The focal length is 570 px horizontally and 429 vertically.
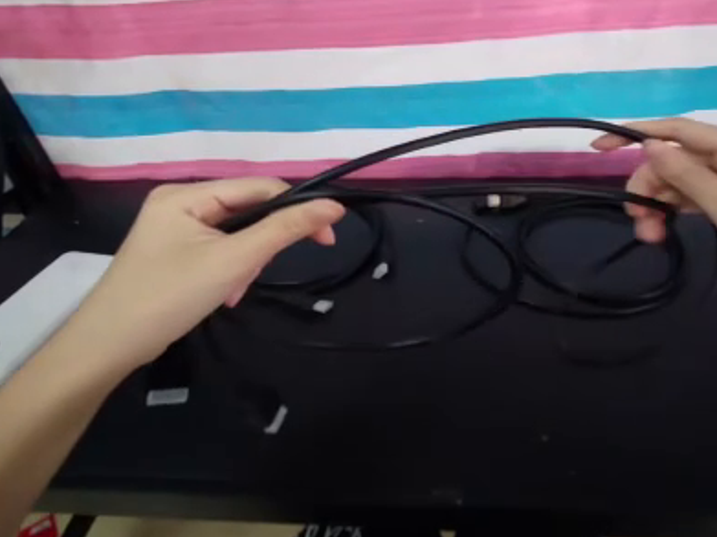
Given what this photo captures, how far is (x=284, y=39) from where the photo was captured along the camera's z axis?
1.598 ft

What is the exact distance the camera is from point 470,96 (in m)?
0.53

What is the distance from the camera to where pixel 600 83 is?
49.5 cm

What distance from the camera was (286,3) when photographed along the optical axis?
0.45 meters

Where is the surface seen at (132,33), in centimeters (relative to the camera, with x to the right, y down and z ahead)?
(-21.9, -28.7, 50.4)

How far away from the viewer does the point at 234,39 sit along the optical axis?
1.622 feet

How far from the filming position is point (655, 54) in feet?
1.49

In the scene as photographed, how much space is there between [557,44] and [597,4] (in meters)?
0.06

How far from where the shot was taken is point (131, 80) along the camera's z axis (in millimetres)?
558

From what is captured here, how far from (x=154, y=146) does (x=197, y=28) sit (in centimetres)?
21.8

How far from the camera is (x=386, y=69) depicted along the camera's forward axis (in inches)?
19.95

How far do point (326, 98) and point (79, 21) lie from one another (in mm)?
253

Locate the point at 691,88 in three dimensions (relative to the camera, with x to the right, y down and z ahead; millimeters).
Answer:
(325, -219, 496)

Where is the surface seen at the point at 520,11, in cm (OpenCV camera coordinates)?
(14.1, -28.3, 42.8)

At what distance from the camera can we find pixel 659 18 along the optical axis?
1.374 feet
